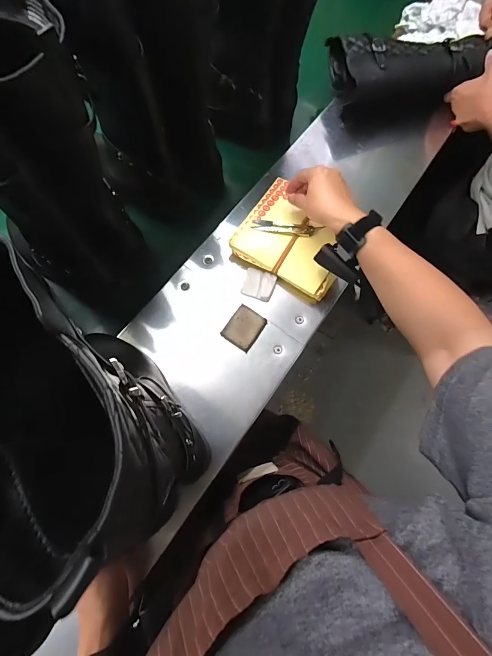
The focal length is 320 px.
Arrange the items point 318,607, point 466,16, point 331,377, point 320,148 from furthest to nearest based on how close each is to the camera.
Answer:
1. point 331,377
2. point 466,16
3. point 320,148
4. point 318,607

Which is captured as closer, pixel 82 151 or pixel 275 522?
pixel 275 522

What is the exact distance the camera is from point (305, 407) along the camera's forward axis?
4.104ft

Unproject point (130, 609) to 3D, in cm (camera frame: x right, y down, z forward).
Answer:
(-12.9, 31.3, 35.5)

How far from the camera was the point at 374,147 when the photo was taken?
24.97 inches

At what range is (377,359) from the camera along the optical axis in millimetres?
1198

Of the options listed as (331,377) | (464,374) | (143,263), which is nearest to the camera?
(464,374)

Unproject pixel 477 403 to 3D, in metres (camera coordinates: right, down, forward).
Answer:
(0.199, 0.065, 0.275)

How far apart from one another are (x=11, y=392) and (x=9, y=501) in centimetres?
6.5

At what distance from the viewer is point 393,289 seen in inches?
15.93

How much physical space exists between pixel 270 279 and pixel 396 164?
353 mm

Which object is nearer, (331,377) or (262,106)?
(262,106)

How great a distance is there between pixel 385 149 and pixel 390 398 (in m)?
0.870

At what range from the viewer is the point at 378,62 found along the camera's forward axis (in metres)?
0.602

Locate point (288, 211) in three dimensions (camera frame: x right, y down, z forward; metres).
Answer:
(0.072, -0.199, 0.544)

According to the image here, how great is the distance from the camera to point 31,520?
5.34 inches

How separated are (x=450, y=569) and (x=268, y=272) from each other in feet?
1.352

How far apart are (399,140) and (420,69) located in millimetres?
126

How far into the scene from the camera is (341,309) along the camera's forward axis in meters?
1.235

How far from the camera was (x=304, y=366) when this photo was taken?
1269 mm

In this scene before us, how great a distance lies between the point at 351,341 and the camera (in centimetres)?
124.2

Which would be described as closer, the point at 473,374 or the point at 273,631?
the point at 273,631

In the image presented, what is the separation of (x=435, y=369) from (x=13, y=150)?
1.533 feet
